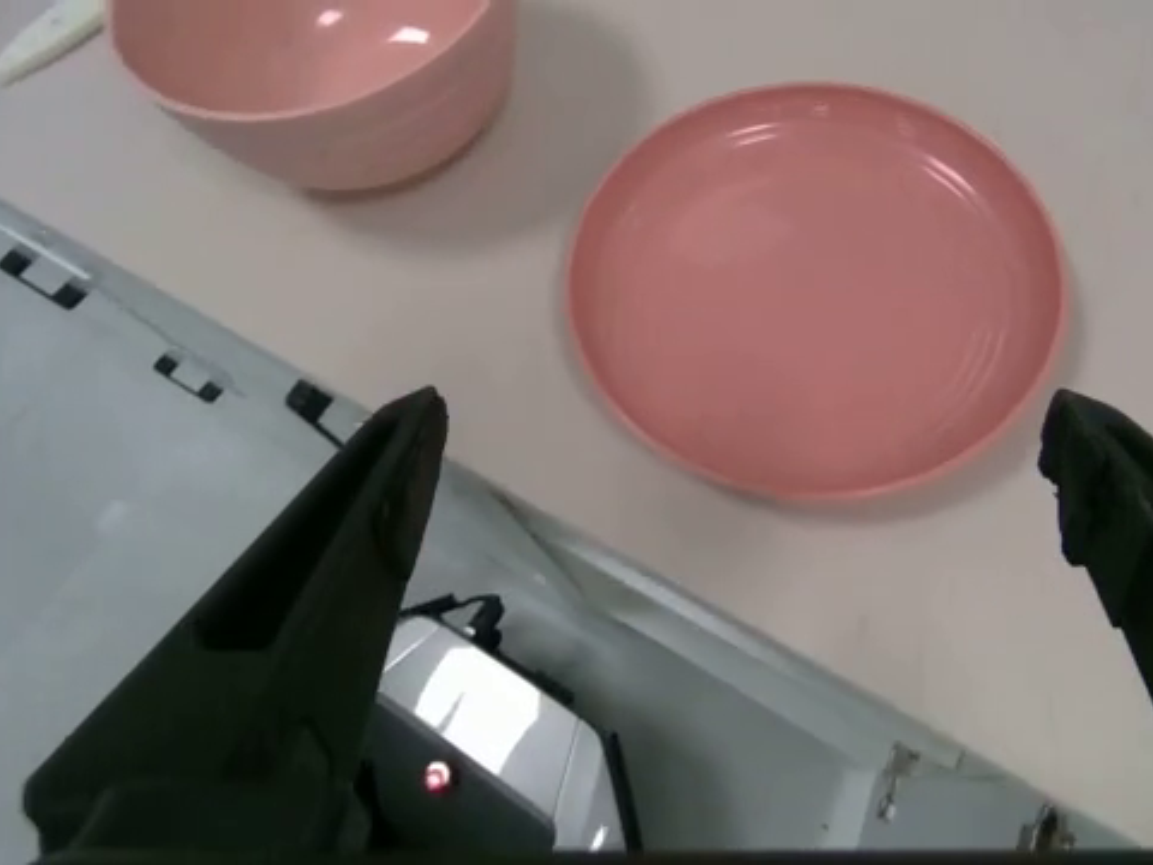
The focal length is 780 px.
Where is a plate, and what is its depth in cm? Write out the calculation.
Pixel: (817, 287)
Edge pixels: (568, 293), (1067, 293)
Size in the image = 1067 - 568 = 499 px
Real size ≈ 17.1 cm
Depth = focal length * real size / size in the image = 780 * 17.1 / 499 = 26.7 cm
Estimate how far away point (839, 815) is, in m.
0.880
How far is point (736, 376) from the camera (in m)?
0.277
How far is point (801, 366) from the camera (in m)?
0.277
